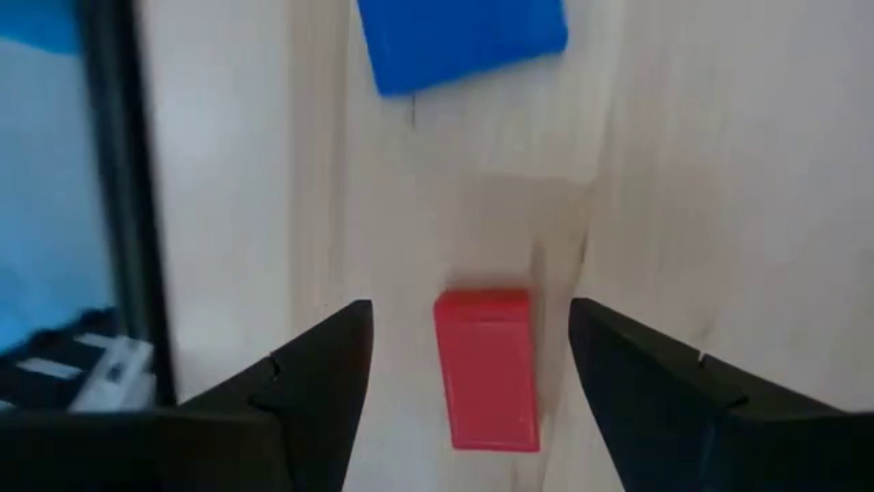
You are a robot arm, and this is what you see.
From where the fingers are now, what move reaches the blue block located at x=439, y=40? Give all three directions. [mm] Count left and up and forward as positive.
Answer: [+10, +67, +59]
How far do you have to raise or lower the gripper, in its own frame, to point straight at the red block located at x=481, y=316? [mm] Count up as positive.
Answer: -23
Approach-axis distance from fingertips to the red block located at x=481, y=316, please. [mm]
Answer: 41
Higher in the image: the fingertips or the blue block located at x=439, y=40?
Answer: the blue block located at x=439, y=40
